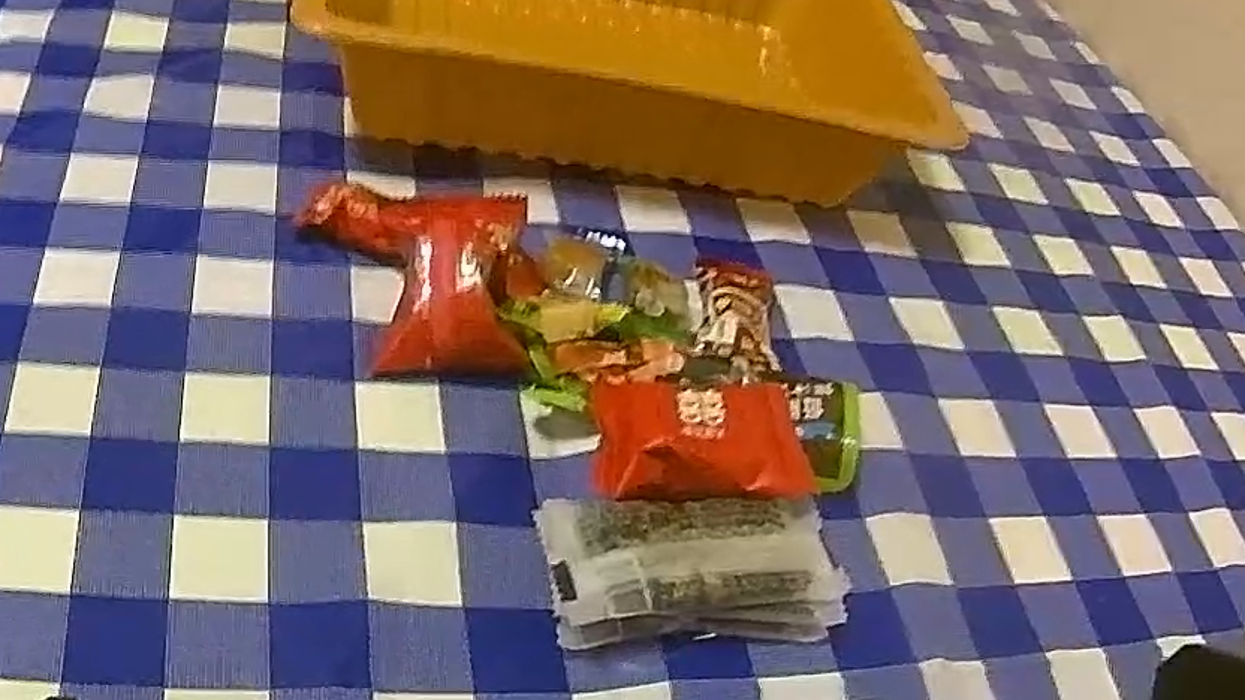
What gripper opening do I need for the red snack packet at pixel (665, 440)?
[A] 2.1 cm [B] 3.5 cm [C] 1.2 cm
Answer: [B] 3.5 cm
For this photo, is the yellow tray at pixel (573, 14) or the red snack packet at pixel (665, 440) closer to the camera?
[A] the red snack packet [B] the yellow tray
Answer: [A] the red snack packet
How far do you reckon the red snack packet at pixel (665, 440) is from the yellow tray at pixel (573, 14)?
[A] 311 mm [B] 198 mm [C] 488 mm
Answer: [A] 311 mm
